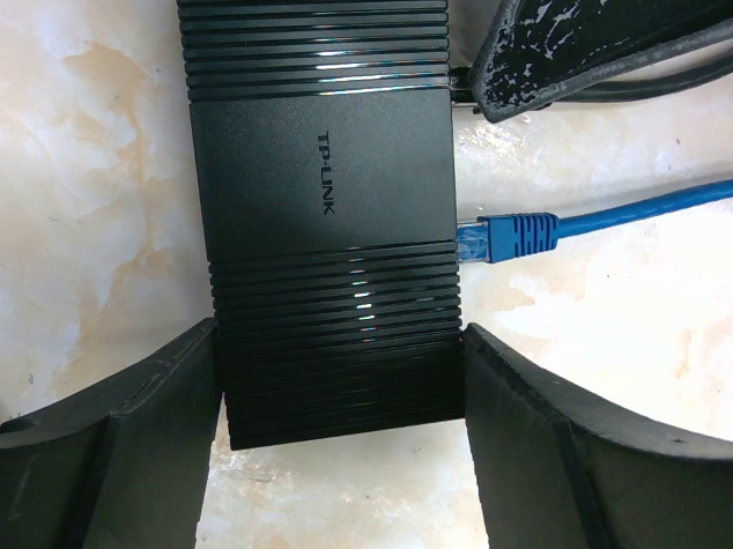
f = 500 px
the blue plug at (x=502, y=238) lateral displacement: right: 4.6 cm
the black TP-LINK switch at (x=327, y=190) horizontal offset from tool tip: left: 0.3 cm
the blue plug at (x=502, y=238) distance along gripper axis: 1.7 cm
